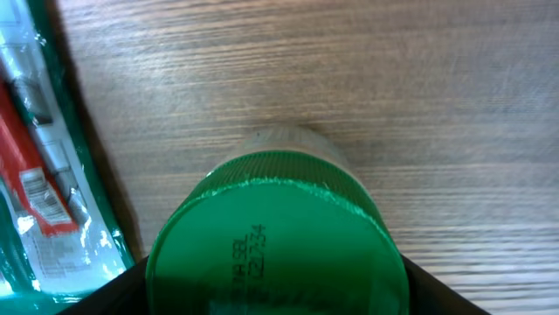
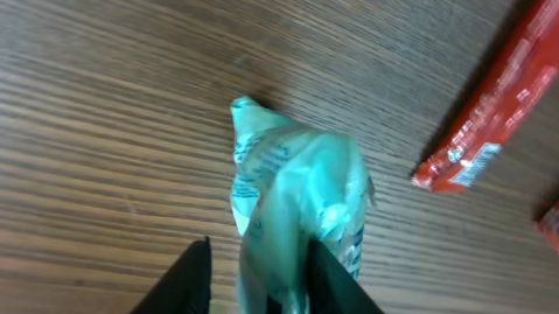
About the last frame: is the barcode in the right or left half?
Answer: Right.
